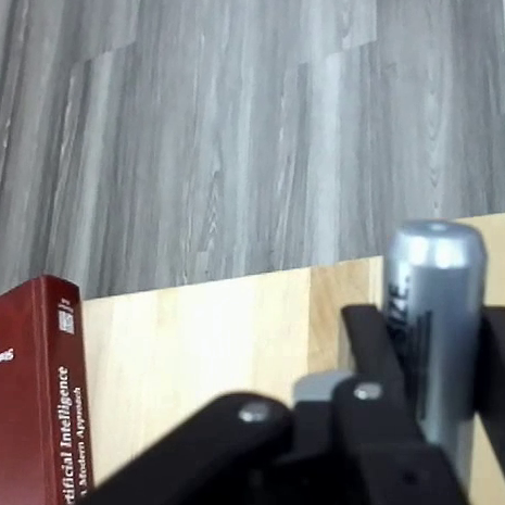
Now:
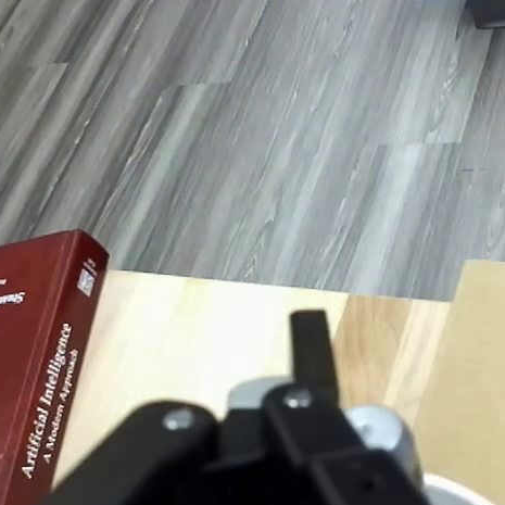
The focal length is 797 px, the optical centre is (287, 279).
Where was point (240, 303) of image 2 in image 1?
[215, 298]
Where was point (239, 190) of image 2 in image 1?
[178, 148]
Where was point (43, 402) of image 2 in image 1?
[64, 446]
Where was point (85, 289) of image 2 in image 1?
[67, 328]
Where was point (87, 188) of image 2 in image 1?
[31, 189]
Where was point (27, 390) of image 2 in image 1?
[46, 440]
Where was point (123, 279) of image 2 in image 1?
[99, 306]
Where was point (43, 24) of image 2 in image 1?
out of view
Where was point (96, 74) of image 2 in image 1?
[0, 71]
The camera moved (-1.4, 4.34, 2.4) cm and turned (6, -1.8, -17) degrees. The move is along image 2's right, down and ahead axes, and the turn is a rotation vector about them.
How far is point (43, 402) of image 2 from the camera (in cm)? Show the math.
Same point in image 1: (64, 446)
Lens distortion: small
Without the rotation = (64, 446) rotated by (-6, 1.8, 17) degrees = (34, 461)
Disparity in y = 461 - 402 = 59 px
Pixels from centre = 461 - 279 = 182 px
Depth = (focal length * move down - pixels from centre * move ahead) / disparity = (797 * 4.34 - 182 * 2.4) / 59 = (3458.98 - 436.8) / 59 = 3022.18 / 59 = 51.2 cm
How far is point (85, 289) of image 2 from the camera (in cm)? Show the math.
Same point in image 1: (67, 328)
Lens distortion: small
Without the rotation = (67, 328) rotated by (-6, 1.8, 17) degrees = (75, 347)
Disparity in y = 347 - 289 = 58 px
Pixels from centre = 347 - 279 = 68 px
Depth = (focal length * move down - pixels from centre * move ahead) / disparity = (797 * 4.34 - 68 * 2.4) / 58 = (3458.98 - 163.2) / 58 = 3295.78 / 58 = 56.8 cm
